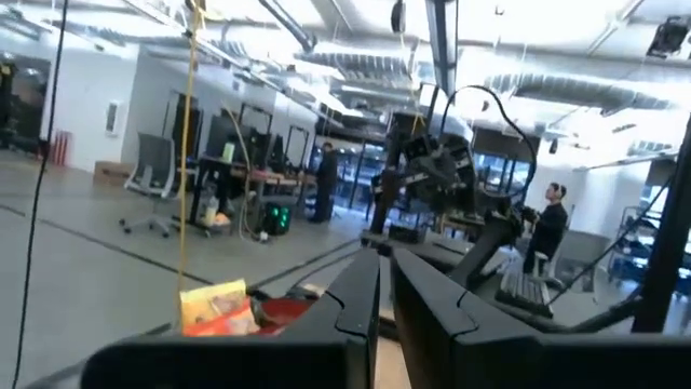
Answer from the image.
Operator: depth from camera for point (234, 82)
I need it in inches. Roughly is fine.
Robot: The camera is 214 inches from point (234, 82).
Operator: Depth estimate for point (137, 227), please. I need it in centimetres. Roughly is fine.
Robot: Close to 399 centimetres.
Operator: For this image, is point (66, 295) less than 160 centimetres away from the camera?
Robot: No.
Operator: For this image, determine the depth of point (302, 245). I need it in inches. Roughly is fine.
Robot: Around 190 inches.
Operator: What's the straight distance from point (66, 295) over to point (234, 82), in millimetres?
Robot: Around 4003 millimetres.
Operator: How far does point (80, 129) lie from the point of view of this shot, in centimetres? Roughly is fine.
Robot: About 549 centimetres from the camera.
